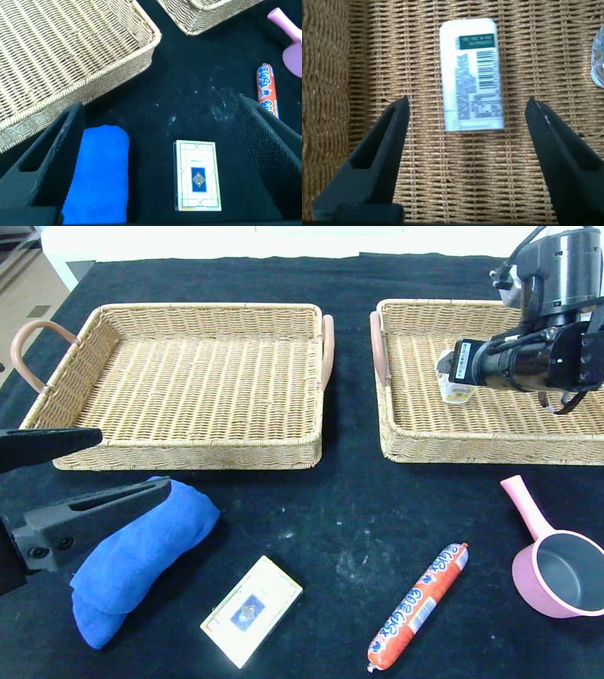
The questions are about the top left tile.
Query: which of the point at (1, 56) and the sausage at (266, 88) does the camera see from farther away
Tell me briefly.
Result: The farther one is the sausage at (266, 88).
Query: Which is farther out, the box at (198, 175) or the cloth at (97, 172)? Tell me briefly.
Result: It's the box.
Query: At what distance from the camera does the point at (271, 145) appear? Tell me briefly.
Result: Somewhere near 9.0 centimetres.
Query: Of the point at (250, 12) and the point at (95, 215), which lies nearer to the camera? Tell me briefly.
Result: The nearer one is the point at (95, 215).
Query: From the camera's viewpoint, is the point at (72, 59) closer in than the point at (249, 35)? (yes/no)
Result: Yes.
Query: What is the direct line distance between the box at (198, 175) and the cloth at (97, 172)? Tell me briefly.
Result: ~14.1 centimetres
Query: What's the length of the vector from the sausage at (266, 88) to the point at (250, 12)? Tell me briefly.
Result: About 21.1 centimetres apart.
